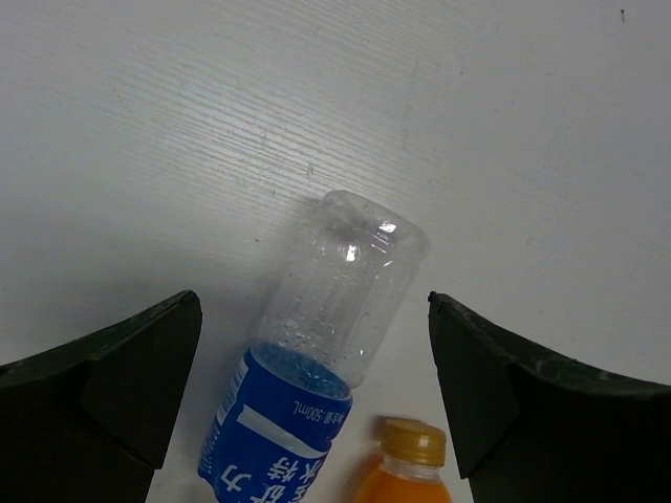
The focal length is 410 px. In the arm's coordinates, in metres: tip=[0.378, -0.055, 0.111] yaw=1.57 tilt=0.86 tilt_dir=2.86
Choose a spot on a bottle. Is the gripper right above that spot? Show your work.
Bottle: pixel (322, 327)
Where the gripper would land: (268, 273)
Offset right in the image ≈ 0.034 m
Offset up in the image ≈ -0.035 m
Image right, in the arm's axes = (cos(yaw), sin(yaw)) = (cos(1.57), sin(1.57)) = (0.001, 1.000)
Image up, in the arm's axes = (-sin(yaw), cos(yaw)) = (-1.000, 0.001)
Move = offset right × image right + offset up × image up = 0.034 × (0.001, 1.000) + (-0.035) × (-1.000, 0.001) = (0.035, 0.034) m
Goal = tip + move = (0.378, -0.055) + (0.035, 0.034) = (0.413, -0.021) m
Length of the move = √(0.035² + 0.034²) = 0.049 m
Lined up (within 0.02 m)? 0.049 ≥ 0.02, so no
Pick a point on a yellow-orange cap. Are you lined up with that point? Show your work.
Yellow-orange cap: pixel (411, 440)
Where the gripper would land: (268, 273)
Offset right in the image ≈ 0.080 m
Offset up in the image ≈ -0.099 m
Image right, in the arm's axes = (cos(yaw), sin(yaw)) = (cos(1.57), sin(1.57)) = (0.001, 1.000)
Image up, in the arm's axes = (-sin(yaw), cos(yaw)) = (-1.000, 0.001)
Move = offset right × image right + offset up × image up = 0.080 × (0.001, 1.000) + (-0.099) × (-1.000, 0.001) = (0.099, 0.080) m
Goal = tip + move = (0.378, -0.055) + (0.099, 0.080) = (0.477, 0.025) m
Length of the move = √(0.099² + 0.080²) = 0.127 m
Lined up (within 0.02 m)? 0.127 ≥ 0.02, so no
